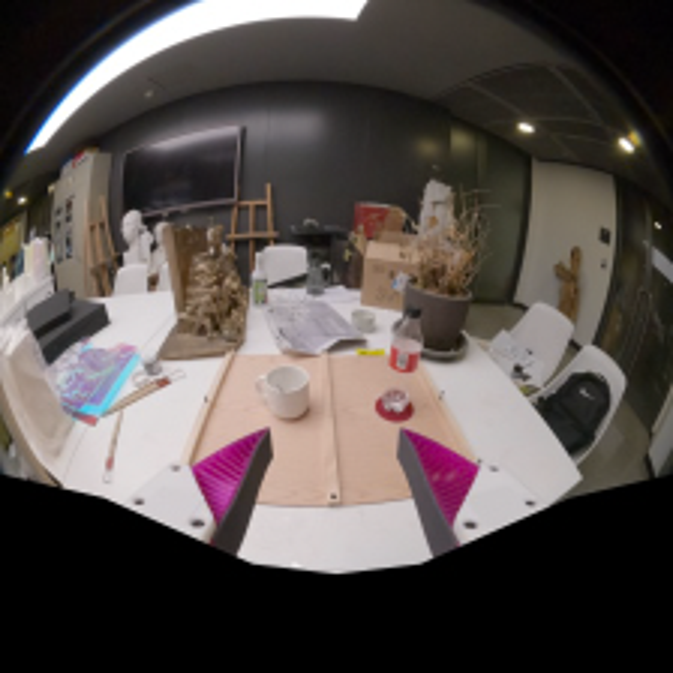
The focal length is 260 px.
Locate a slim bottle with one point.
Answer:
(407, 344)

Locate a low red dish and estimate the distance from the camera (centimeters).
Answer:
(395, 404), 54.8 centimeters

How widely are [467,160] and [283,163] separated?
2.287m

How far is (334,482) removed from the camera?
385 millimetres

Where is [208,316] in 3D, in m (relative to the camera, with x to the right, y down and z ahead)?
(-0.396, -0.055, 0.735)

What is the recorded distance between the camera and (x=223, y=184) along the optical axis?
2070 millimetres

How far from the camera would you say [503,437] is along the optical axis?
1.591 ft

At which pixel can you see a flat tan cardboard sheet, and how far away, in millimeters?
(325,422), 510 millimeters

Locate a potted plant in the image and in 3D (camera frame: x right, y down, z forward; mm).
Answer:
[446, 286], at (324, -145, 734)

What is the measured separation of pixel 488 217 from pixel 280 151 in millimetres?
2786

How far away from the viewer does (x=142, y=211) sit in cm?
197.3

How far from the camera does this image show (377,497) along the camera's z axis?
14.81 inches

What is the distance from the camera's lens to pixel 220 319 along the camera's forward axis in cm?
76.4

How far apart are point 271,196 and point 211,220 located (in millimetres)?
670

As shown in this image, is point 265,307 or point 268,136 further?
point 268,136

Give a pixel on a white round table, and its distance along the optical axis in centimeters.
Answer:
(331, 527), 32.5 centimeters

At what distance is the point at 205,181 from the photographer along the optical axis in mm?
2011

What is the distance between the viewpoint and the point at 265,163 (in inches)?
83.17

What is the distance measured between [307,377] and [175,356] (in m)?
0.438

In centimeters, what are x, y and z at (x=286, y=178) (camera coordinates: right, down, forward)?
(-50.6, -154.3, 222.8)

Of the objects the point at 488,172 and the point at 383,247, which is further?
the point at 488,172

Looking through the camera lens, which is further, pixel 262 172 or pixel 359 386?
pixel 262 172

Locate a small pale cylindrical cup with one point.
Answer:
[286,389]
